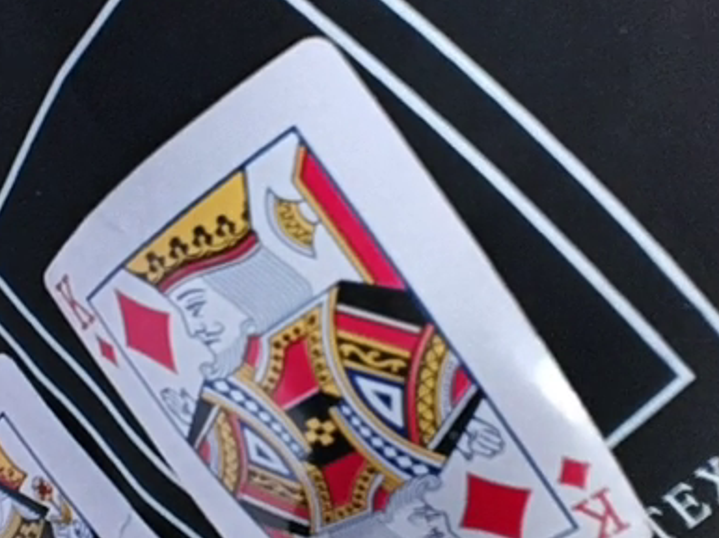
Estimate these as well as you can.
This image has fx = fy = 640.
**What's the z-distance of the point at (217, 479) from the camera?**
The point at (217, 479) sits about 9.5 cm away.

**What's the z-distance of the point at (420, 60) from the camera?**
The point at (420, 60) sits about 7.5 cm away.

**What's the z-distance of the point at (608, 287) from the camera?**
The point at (608, 287) sits about 7.5 cm away.

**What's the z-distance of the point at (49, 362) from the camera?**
The point at (49, 362) sits about 10.0 cm away.

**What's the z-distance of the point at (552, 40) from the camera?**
The point at (552, 40) sits about 7.0 cm away.

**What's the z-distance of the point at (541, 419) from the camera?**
The point at (541, 419) sits about 8.0 cm away.

